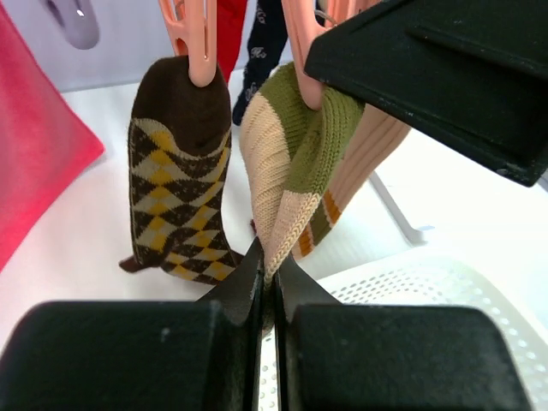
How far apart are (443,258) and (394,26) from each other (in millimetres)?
308

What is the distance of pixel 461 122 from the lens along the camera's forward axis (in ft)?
0.312

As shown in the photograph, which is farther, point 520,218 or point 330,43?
point 520,218

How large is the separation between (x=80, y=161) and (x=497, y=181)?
2.123 feet

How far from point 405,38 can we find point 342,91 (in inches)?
0.94

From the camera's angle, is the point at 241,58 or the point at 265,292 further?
the point at 241,58

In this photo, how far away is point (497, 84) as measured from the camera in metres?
0.088

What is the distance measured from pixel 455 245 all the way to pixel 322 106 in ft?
1.420

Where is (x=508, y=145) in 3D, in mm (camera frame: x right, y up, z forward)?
(62, 17, 89)

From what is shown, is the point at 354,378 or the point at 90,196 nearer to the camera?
the point at 354,378

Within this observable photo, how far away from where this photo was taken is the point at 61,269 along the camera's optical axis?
0.371 metres

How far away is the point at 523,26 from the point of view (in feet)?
0.271

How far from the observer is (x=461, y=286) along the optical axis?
358 millimetres

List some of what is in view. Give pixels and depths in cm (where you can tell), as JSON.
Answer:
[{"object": "green cuff", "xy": [295, 163], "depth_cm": 12.1}, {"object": "navy sock", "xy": [259, 51], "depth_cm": 49.1}, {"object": "brown argyle sock", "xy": [178, 184]}]

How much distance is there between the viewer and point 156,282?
377 millimetres

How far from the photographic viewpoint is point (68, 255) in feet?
1.251

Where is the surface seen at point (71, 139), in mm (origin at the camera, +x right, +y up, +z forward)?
(-263, 88, 430)

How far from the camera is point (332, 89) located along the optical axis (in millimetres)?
114
